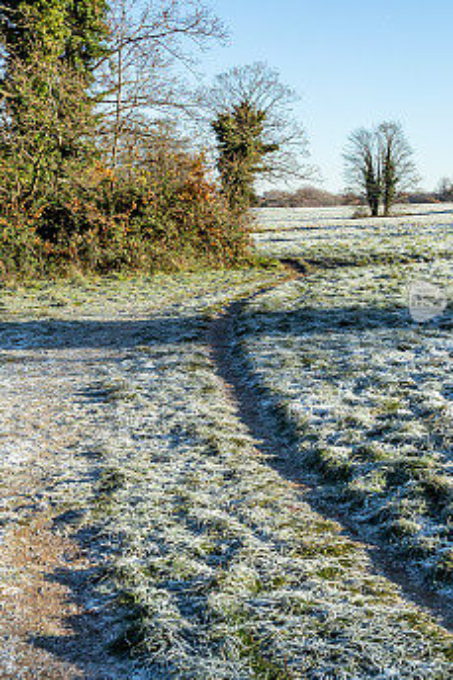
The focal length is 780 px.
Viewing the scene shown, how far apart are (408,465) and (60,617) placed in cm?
330

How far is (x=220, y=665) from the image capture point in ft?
13.2

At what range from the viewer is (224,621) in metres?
4.45

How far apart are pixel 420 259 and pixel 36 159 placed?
37.3 feet

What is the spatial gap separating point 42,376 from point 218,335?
404 cm

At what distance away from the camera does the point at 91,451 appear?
759 cm

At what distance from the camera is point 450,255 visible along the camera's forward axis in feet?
76.5

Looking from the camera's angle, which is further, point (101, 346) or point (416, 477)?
point (101, 346)

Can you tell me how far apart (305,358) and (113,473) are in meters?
4.83

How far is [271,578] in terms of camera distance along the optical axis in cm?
497

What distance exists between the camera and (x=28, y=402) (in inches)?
373

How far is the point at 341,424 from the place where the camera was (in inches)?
315

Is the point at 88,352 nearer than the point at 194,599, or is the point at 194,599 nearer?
the point at 194,599

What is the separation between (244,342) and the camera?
1288 cm

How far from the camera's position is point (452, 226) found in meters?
38.8

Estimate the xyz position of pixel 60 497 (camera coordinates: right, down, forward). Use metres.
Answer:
(-1.38, 1.29, 6.43)

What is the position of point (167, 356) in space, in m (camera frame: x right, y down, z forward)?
(-0.92, 0.24, 11.98)

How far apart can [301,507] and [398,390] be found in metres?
3.22

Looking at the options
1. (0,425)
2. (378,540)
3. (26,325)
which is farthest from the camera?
(26,325)

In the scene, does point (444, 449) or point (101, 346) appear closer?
point (444, 449)

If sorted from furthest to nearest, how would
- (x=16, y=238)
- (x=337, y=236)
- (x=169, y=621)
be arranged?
(x=337, y=236), (x=16, y=238), (x=169, y=621)

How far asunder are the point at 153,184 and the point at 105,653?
19181 mm

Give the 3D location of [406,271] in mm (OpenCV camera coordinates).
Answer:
(4589, -1776, 20047)
